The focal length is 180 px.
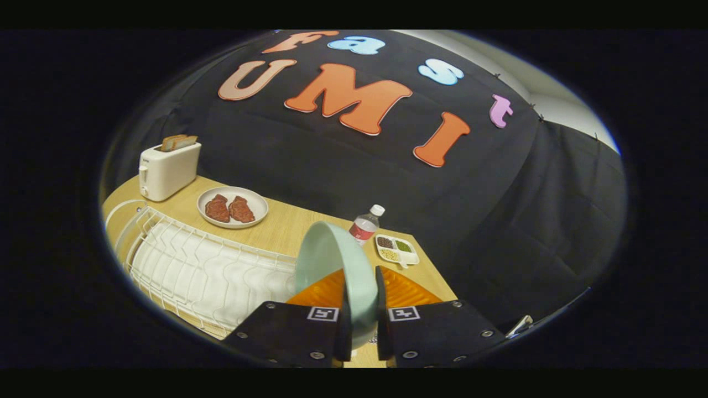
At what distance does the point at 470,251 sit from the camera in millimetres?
847

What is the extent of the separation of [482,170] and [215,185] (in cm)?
108.2

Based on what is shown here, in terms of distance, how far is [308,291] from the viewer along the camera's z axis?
9.9cm

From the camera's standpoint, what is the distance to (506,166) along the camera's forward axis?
0.67 metres

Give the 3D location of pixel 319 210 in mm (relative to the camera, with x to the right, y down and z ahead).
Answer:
(-142, 16, 667)

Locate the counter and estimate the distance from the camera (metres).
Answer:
(276, 226), 0.462 metres

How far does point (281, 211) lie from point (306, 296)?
49.6 cm

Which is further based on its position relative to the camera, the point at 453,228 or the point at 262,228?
the point at 453,228

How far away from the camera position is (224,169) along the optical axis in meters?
0.53

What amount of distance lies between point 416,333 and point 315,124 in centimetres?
60.0

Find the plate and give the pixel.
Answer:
(337, 265)

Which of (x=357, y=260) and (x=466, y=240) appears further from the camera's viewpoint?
(x=466, y=240)

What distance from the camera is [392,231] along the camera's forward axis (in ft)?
2.45

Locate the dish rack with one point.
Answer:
[204, 271]

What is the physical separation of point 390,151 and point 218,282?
634 mm

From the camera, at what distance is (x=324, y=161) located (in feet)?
1.90

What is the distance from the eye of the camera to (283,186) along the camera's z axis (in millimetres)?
600

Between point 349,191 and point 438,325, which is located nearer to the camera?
point 438,325

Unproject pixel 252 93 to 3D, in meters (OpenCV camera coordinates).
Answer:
(-0.347, -0.431, 0.404)

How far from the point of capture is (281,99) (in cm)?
44.1
